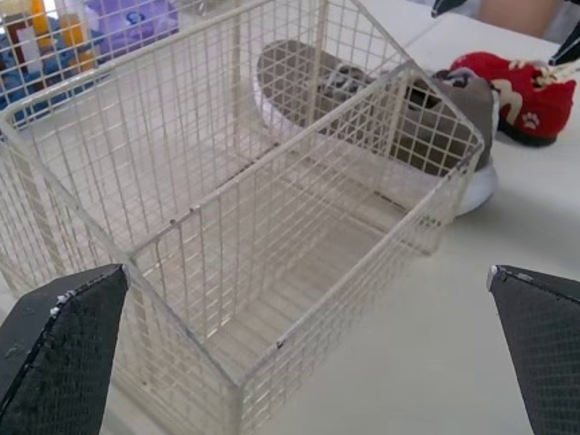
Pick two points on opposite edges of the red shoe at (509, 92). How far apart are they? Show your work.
Real size: about 7.3 cm
Edges: (502, 132), (516, 62)
Apparent size = sqrt((516 - 502)^2 + (132 - 62)^2) = 71 px
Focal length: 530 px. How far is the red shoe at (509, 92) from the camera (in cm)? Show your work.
Depth = focal length * real size / apparent size = 530 * 7.3 / 71 = 54.5 cm
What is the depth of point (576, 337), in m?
0.073
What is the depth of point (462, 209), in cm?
44.5
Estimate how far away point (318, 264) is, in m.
0.409
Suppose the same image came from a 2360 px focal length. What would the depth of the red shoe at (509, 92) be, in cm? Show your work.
Depth = focal length * real size / apparent size = 2360 * 7.3 / 71 = 242.6 cm
